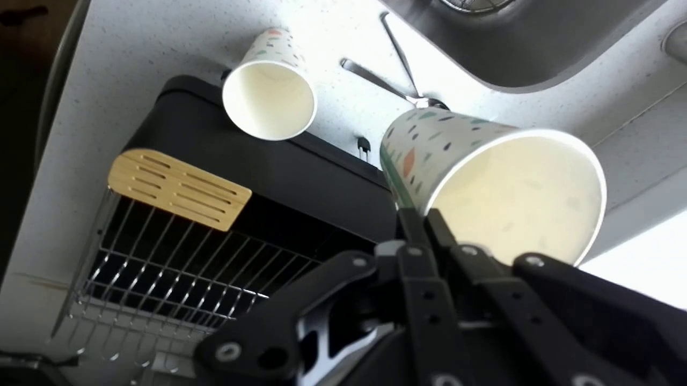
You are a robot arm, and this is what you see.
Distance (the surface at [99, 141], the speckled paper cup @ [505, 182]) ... 537 mm
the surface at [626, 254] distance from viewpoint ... 505 mm
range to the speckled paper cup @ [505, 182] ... 215 mm
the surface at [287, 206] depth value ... 358 mm
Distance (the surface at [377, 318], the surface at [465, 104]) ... 445 mm
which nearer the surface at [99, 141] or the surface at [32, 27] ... the surface at [99, 141]
